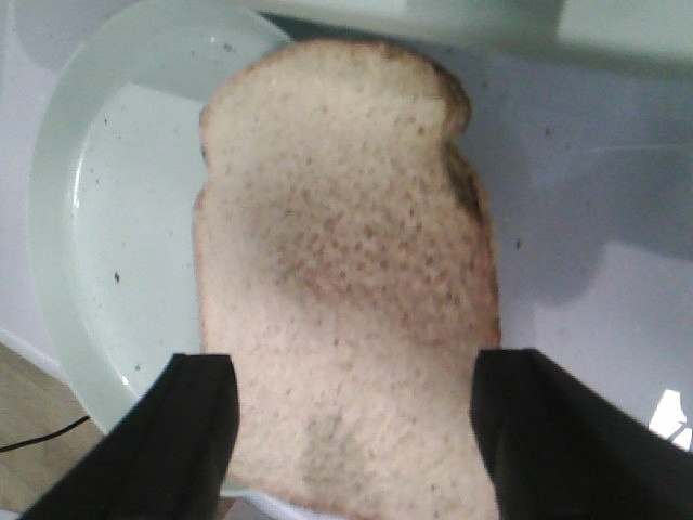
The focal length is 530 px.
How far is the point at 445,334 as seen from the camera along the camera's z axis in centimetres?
14.2

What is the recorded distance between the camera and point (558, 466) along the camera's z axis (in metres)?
0.08

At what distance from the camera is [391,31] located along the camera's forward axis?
12.9 cm

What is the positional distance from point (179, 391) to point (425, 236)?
75mm

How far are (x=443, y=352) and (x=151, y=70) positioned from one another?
168mm

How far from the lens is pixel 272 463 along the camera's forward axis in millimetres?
175

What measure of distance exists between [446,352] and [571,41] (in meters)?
0.08

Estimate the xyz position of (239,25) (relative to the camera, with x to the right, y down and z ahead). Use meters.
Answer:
(-0.036, -0.077, 0.186)

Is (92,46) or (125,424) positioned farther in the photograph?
(92,46)

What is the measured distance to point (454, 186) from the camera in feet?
0.45

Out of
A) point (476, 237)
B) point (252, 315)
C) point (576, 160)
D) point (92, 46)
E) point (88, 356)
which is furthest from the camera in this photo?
point (88, 356)

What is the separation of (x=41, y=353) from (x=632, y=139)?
0.30 m

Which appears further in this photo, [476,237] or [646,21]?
[476,237]

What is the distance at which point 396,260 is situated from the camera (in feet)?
0.48

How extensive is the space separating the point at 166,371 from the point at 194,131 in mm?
137

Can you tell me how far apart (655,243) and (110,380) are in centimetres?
23.2

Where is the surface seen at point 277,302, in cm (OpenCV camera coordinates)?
(-2.1, 1.8, 17.1)

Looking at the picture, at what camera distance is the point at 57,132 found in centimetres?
24.0

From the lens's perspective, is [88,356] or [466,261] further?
[88,356]

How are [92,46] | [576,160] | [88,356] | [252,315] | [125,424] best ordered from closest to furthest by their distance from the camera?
[125,424], [576,160], [252,315], [92,46], [88,356]

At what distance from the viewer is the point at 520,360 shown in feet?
0.34

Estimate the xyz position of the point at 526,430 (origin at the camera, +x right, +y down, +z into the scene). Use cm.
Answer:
(2.9, 2.9, 8.6)

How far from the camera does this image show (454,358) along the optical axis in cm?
14.1
